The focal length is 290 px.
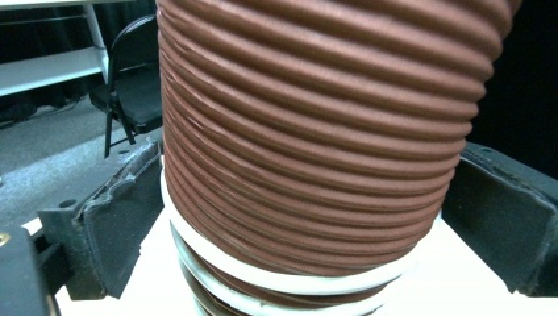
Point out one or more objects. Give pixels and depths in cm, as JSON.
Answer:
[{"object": "black chair", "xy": [130, 79], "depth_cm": 129.1}, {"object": "ribbed cup wall", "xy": [316, 132], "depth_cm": 3.9}]

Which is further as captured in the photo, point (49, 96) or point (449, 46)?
point (49, 96)

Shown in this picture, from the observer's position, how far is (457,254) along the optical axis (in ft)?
1.264

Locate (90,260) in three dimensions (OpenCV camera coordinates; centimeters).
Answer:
(-4.2, 2.3, 6.4)

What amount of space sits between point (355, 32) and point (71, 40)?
7.248ft

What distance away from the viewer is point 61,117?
1.780 meters

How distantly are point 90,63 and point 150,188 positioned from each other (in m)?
2.173

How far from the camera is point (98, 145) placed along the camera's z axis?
1.576m

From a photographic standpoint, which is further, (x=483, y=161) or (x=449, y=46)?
(x=483, y=161)

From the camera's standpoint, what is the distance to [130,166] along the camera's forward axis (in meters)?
0.077

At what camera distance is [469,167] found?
0.077 m

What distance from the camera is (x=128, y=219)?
0.074m

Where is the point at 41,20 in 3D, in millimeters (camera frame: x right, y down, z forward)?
(-1300, -754, 1556)

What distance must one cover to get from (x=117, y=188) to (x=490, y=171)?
0.309 ft

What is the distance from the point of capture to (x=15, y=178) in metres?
1.325

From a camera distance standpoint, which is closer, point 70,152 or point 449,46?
point 449,46

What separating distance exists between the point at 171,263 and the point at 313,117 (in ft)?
1.175

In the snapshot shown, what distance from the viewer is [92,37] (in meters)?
1.738
